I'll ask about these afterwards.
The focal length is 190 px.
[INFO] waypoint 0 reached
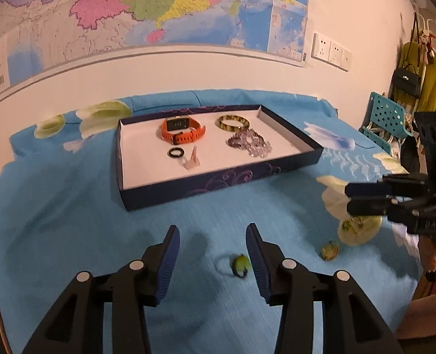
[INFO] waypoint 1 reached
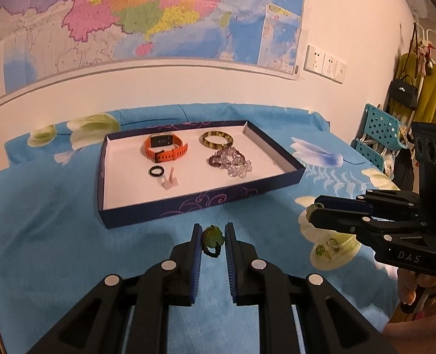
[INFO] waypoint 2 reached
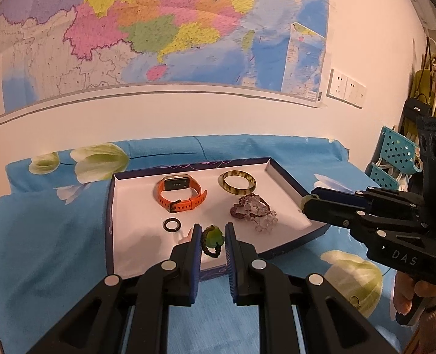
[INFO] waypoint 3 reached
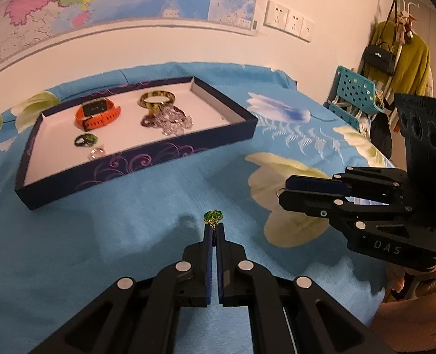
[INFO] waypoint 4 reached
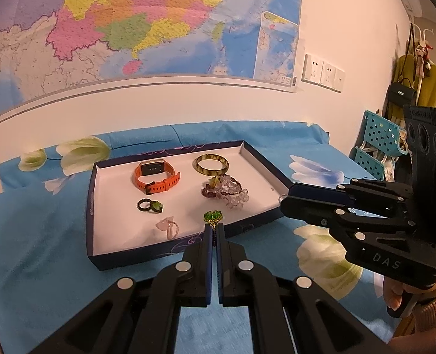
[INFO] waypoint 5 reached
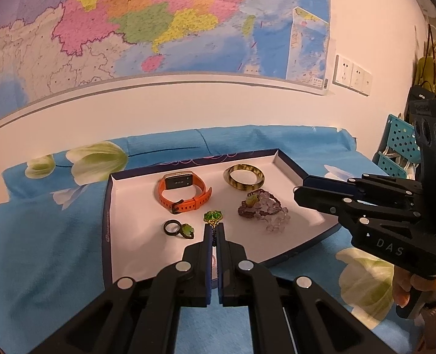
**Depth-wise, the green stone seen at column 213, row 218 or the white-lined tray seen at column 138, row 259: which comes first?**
the green stone

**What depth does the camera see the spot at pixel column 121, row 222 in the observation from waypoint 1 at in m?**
~0.182 m

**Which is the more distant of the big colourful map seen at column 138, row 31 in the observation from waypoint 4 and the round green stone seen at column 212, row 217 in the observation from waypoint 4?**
the big colourful map

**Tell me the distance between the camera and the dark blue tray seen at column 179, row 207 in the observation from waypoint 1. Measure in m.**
~0.206 m

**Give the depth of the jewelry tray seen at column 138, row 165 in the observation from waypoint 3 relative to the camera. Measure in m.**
~0.174 m

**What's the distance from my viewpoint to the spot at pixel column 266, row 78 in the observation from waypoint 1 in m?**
~0.446 m

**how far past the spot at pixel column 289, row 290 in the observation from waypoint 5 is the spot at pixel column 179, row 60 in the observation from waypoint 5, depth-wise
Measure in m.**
~0.201 m

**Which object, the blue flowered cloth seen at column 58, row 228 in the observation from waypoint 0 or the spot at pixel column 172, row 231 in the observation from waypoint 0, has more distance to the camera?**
the blue flowered cloth seen at column 58, row 228 in the observation from waypoint 0

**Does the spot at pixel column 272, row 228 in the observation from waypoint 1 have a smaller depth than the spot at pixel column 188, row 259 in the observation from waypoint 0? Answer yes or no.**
no

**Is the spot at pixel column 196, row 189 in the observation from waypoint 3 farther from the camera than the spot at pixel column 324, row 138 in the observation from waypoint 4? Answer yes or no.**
no

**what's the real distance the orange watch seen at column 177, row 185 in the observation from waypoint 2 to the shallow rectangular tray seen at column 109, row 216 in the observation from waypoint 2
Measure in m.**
~0.119 m

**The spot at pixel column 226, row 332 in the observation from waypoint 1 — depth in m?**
~0.117 m

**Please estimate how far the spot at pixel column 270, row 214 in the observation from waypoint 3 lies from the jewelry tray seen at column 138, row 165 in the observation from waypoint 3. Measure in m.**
~0.138 m

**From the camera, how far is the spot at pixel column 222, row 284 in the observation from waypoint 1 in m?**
~0.155 m

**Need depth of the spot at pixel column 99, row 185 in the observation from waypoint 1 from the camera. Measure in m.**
~0.191 m

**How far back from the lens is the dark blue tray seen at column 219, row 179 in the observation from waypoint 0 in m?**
~0.205 m

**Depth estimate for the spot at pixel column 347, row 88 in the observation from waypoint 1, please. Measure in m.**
~0.586 m

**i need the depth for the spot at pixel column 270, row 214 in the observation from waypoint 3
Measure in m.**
~0.170 m

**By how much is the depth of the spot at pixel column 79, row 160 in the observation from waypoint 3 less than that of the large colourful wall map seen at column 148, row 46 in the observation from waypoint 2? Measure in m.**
0.078 m

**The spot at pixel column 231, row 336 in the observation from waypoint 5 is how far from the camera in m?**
~0.120 m

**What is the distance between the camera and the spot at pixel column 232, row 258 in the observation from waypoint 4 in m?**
~0.086 m

